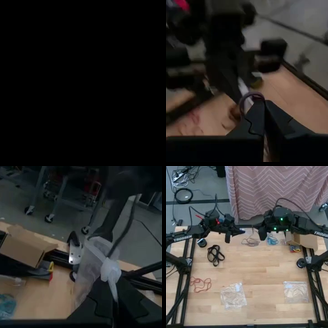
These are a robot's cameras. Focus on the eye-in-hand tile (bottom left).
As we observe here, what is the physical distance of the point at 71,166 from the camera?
0.223m

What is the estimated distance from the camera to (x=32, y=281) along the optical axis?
0.526 metres

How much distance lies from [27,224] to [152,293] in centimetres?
207.0

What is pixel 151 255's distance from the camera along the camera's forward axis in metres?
3.199

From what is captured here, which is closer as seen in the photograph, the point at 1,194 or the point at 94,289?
the point at 94,289

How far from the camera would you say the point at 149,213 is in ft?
20.074

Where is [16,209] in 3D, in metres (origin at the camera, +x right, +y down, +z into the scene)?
(-0.944, -0.551, 2.706)

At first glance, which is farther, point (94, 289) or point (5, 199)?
point (5, 199)

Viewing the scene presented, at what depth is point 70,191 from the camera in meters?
3.170

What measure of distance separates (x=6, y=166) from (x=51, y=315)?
4147 millimetres

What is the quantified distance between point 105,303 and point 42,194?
3811 mm

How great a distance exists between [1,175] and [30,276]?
2.698 metres

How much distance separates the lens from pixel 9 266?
0.516 m

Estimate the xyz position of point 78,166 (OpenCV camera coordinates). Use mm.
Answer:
(-2, -100, 223)

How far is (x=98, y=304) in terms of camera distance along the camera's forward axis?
0.067 meters

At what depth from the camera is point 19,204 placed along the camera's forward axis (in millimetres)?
2887

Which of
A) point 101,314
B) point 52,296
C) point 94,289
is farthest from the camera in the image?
point 52,296

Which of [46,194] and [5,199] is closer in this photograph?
[5,199]

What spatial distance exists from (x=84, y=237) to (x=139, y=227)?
2.397m

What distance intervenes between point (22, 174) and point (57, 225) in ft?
4.862

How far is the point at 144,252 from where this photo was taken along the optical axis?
10.381 feet

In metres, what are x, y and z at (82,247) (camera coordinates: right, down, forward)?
(0.006, 0.003, 0.786)

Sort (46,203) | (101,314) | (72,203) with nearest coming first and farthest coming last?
(101,314), (72,203), (46,203)
